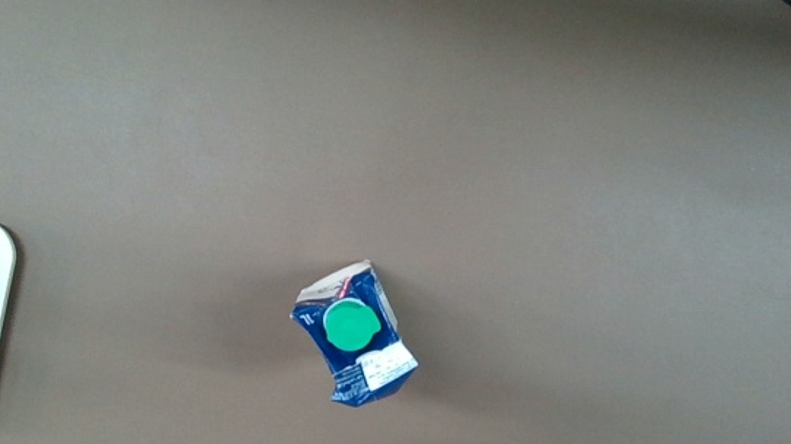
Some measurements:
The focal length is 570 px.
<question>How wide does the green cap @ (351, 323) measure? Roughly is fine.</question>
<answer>0.03 m</answer>
